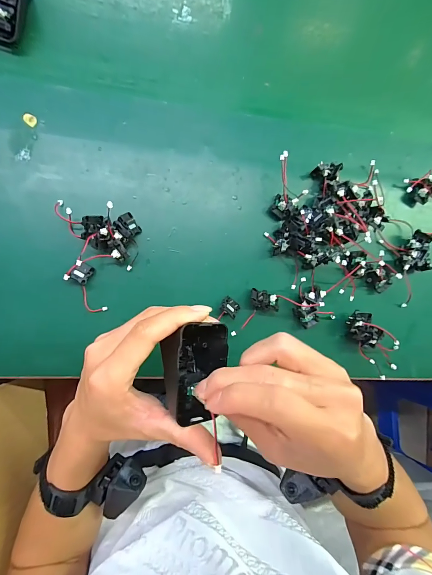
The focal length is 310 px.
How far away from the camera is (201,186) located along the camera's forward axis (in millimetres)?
340

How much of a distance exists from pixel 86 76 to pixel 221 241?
0.224 metres

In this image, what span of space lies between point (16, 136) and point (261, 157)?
258 millimetres

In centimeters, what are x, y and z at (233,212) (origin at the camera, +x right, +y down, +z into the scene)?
(1.9, -8.3, 34.7)

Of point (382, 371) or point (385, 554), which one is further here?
point (382, 371)

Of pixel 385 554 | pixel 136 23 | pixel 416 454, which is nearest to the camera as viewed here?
pixel 385 554

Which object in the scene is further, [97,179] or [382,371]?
[382,371]

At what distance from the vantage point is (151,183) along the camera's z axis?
1.077 feet

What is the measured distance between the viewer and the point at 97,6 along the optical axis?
328 millimetres

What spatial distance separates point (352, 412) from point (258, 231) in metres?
0.226

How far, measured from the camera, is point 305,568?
0.854 ft

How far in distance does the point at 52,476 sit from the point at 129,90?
388 millimetres

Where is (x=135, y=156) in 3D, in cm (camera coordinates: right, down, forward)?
(-8.6, -13.7, 32.5)

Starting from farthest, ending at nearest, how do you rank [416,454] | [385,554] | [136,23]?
[416,454] → [136,23] → [385,554]

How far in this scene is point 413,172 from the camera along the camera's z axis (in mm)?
380

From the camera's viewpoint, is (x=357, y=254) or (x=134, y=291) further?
(x=357, y=254)

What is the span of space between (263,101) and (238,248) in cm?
17.2

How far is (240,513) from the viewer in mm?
319

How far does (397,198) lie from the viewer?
39.6 centimetres

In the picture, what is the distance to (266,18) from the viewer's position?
372 millimetres

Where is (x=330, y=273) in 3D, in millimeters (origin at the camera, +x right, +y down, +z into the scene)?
(132, -16, 364)

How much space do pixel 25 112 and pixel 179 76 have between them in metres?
0.163

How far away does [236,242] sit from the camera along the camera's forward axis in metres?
0.349
